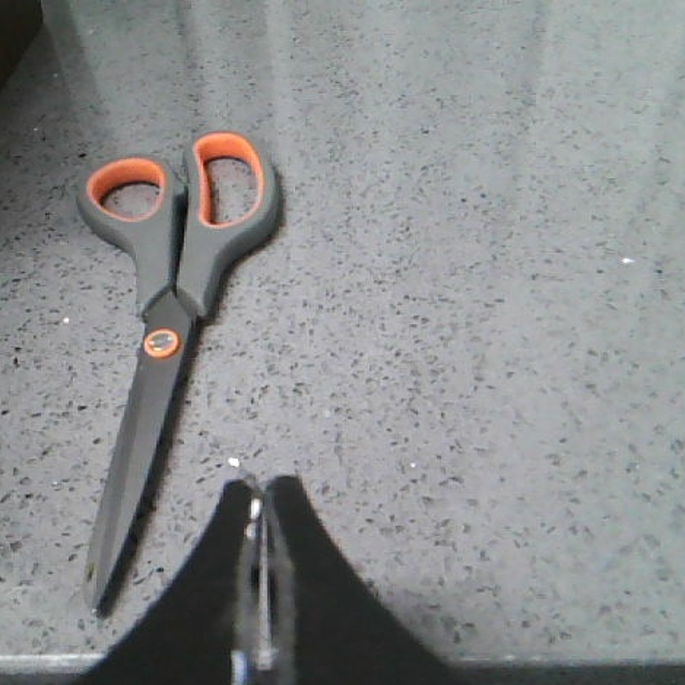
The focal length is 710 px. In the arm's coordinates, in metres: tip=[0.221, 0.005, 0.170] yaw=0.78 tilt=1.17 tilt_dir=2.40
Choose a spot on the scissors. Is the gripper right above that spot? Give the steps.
Scissors: pixel (183, 254)
Going straight down, the gripper lands at: (299, 674)
Error right in the picture ≈ -0.030 m
Error up in the picture ≈ 0.137 m
Picture right, in the arm's axes = (cos(yaw), sin(yaw)) = (cos(0.78), sin(0.78)) = (0.711, 0.703)
Picture up, in the arm's axes = (-sin(yaw), cos(yaw)) = (-0.703, 0.711)
Move = error right · picture right + error up · picture up = -0.030 · (0.711, 0.703) + 0.137 · (-0.703, 0.711) = (-0.118, 0.076) m
New position = tip + move = (0.221, 0.005) + (-0.118, 0.076) = (0.103, 0.081) m
Length of the move = √((-0.118)² + 0.076²) = 0.140 m
Lined up (within 0.02 m)? 0.140 ≥ 0.02, so no
